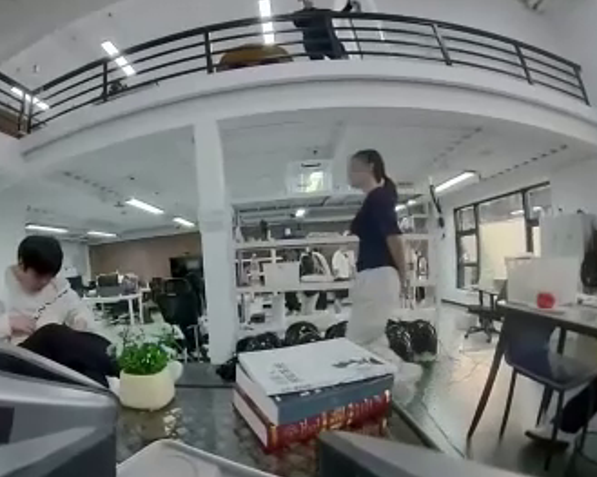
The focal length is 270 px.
The depth of pixel x=39, y=223 is 4.1 metres.
The depth of pixel x=113, y=106 is 2.4 metres.
The depth of pixel x=225, y=341 is 2.3 metres.
The depth of pixel x=213, y=100 is 2.5 metres.
The depth of pixel x=138, y=194 is 4.6 metres.
The depth of pixel x=229, y=367 is 2.0 metres.
